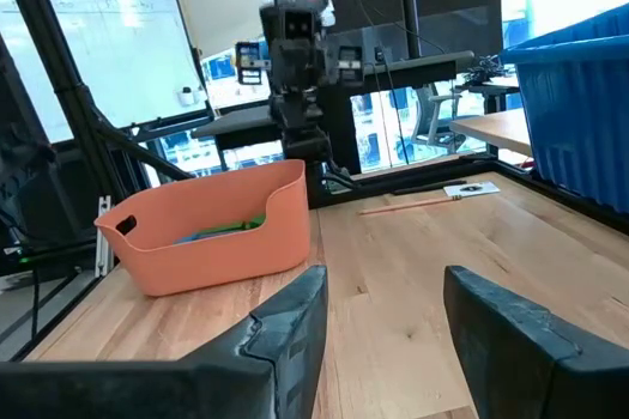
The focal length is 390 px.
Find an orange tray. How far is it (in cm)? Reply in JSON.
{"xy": [165, 213], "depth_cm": 62.7}
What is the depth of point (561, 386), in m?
0.06
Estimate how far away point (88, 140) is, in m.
0.67
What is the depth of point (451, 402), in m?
0.29
